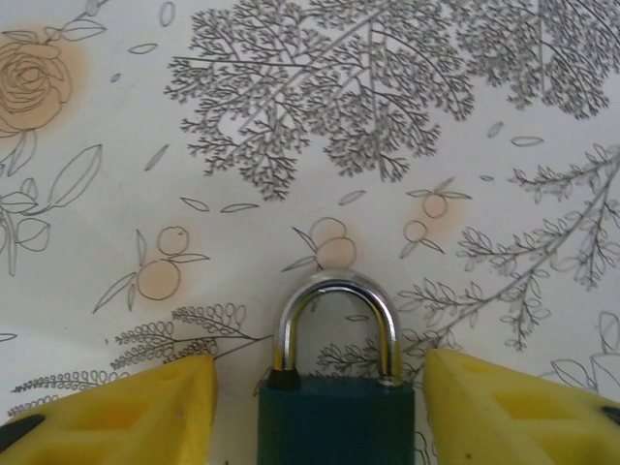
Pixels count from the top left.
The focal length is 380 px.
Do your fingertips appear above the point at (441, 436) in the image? yes
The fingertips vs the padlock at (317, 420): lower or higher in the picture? higher
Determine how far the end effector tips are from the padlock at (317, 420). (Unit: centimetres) 1.3
